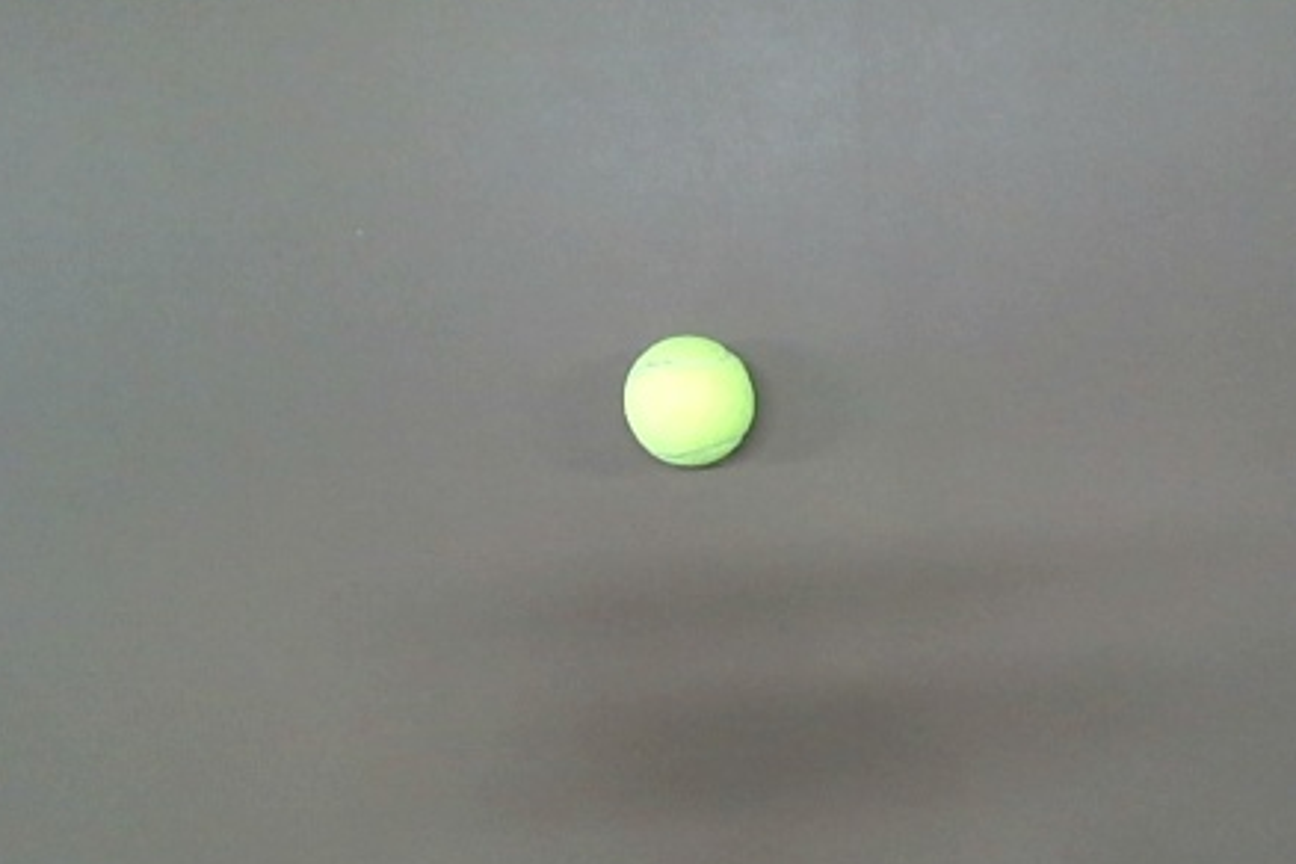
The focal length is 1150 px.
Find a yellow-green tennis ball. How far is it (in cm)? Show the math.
Location: (684, 395)
Opposite edges: (625, 402), (753, 402)
Apparent size = 753 - 625 = 128 px
Real size: about 6.4 cm
Distance = focal length * real size / apparent size = 1150 * 6.4 / 128 = 57.5 cm
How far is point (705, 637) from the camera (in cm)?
64.1
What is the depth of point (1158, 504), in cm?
62.4
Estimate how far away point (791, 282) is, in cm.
60.3
